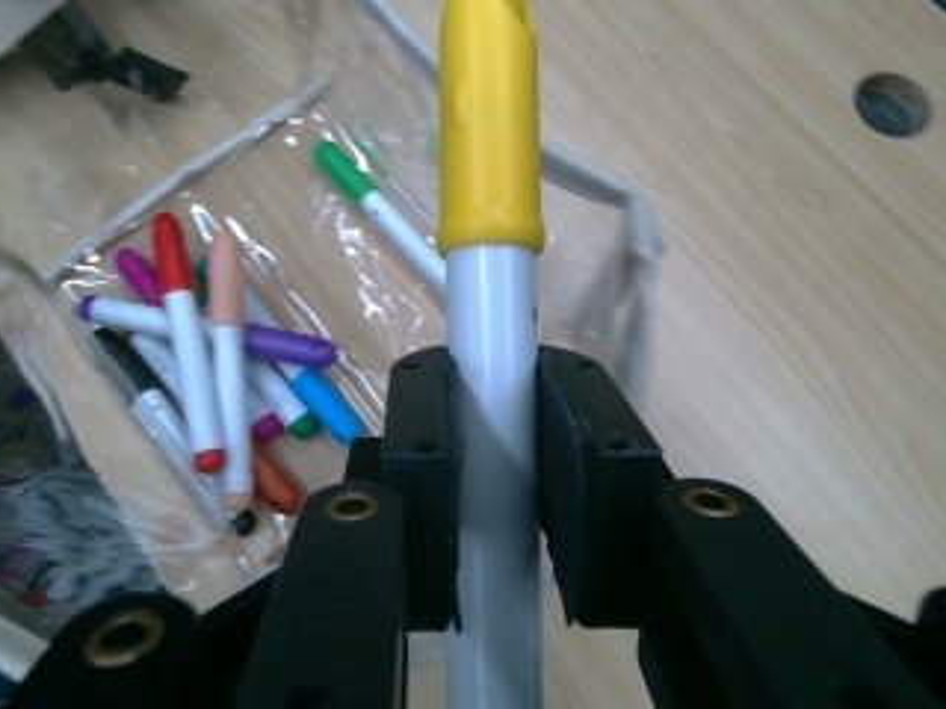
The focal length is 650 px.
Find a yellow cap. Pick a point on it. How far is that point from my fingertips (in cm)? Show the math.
Where the fingertips would meet: at (487, 392), depth ~ 11.2 cm
Yellow cap: at (486, 134), depth ~ 11.2 cm
Forward = object depth - fingertip depth = 11.2 - 11.2 = 0.0 cm
Right of the fingertips ~ 0.0 cm
Down from the fingertips ~ -4.5 cm
Straight-line distance = sqrt(forward**2 + right**2 + down**2) = sqrt(0.0**2 + 0.0**2 + (-4.5)**2) = 4.5 cm
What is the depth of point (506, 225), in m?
0.108
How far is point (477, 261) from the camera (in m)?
0.109
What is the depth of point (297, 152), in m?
0.385
